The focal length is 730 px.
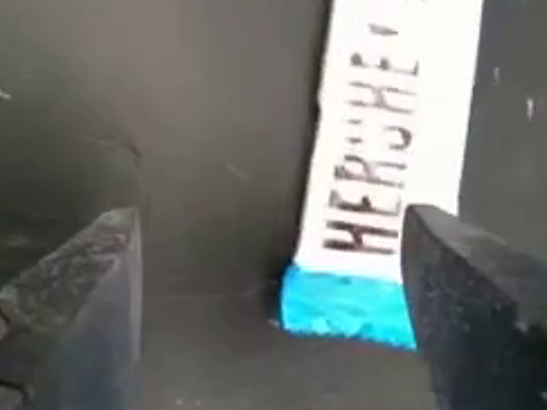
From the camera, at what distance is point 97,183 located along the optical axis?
0.412 ft

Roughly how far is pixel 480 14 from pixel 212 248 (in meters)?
0.07

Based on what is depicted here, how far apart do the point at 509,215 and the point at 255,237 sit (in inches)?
2.11

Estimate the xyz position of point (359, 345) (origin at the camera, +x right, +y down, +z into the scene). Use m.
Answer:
(0.016, 0.026, 0.144)

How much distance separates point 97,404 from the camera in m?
0.08

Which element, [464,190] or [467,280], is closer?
[467,280]

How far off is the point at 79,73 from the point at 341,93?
49mm

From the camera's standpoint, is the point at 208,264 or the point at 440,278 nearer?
the point at 440,278

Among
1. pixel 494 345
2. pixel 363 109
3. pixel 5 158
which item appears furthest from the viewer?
pixel 363 109

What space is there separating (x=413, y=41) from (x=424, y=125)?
16 millimetres

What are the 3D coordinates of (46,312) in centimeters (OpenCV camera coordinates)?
(-2.3, 1.1, 7.2)

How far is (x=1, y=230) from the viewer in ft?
0.40

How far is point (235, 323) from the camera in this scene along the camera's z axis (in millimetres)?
135

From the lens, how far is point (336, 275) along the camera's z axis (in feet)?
0.46

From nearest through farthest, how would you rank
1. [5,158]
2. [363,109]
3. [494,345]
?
[494,345] → [5,158] → [363,109]

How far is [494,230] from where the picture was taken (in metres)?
0.15

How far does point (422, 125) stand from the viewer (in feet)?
0.48

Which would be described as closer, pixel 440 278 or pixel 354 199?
pixel 440 278

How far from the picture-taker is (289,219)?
0.452ft

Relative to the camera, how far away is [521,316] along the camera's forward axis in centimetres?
7.8

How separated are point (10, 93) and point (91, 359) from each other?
2.38 inches

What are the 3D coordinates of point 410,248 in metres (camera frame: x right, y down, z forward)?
(0.019, 0.006, 0.107)

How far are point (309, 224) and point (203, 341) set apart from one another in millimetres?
29
